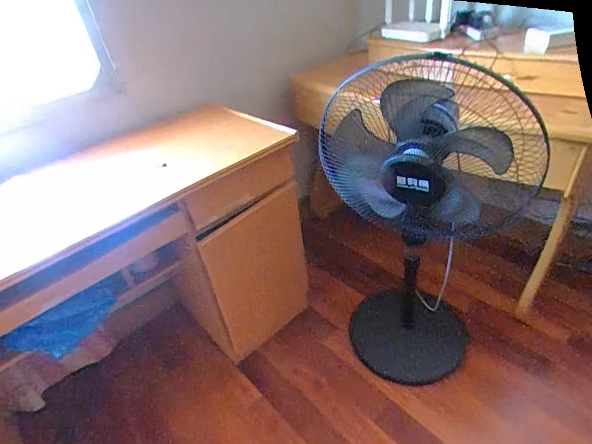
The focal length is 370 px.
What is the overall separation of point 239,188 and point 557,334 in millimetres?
1150

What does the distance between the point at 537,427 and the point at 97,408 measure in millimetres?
1377

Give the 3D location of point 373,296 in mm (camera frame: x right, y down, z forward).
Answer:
(277, 267, 1320)

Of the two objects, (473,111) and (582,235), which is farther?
(582,235)

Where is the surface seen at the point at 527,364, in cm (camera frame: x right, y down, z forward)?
(73.9, 45.4, 118.2)

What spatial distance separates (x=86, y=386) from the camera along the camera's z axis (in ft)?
4.163

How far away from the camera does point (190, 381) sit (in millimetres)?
1307

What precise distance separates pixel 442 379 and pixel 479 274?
39.6 centimetres

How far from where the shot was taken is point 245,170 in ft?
3.182

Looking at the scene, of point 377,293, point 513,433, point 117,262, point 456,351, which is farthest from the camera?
point 377,293

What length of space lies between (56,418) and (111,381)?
18.5 cm

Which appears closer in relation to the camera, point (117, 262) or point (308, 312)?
point (117, 262)

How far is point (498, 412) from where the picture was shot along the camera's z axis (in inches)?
43.28

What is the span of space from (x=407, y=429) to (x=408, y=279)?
44.2 centimetres

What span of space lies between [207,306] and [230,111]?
0.660m

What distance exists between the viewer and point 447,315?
1241 mm

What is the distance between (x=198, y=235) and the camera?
953 millimetres

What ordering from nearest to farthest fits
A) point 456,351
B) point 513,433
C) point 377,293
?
1. point 513,433
2. point 456,351
3. point 377,293

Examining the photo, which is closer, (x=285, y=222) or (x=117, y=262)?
(x=117, y=262)

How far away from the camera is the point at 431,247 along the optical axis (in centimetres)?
109.0

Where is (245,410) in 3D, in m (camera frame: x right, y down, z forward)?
(-0.164, 0.610, 1.198)

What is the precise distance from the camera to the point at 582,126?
3.064ft

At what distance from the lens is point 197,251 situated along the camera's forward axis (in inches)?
38.47
